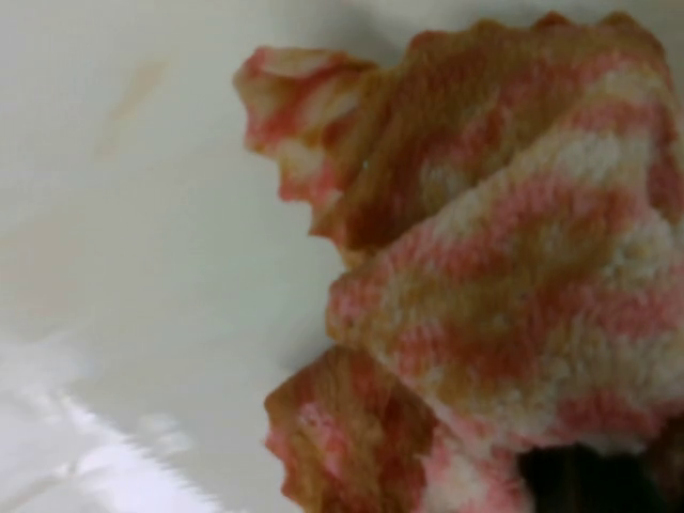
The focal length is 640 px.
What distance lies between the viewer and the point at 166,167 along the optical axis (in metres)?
0.19

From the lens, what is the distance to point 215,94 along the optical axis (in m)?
0.18

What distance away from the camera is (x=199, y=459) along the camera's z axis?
0.20 m

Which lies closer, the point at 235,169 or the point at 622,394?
the point at 622,394

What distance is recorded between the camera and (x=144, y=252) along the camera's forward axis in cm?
19.5

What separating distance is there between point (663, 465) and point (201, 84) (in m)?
0.15

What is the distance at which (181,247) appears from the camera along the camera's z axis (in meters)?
0.19

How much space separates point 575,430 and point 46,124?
0.564ft

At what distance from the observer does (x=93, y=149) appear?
0.20 m

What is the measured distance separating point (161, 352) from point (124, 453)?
0.04 meters

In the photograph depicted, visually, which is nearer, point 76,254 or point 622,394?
point 622,394

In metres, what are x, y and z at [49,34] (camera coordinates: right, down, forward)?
(-0.084, -0.068, 0.193)

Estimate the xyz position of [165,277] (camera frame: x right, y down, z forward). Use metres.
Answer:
(-0.051, 0.004, 0.195)

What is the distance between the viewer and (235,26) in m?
0.18

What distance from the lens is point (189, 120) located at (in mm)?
186

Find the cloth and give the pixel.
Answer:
(502, 258)

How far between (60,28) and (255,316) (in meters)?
0.10
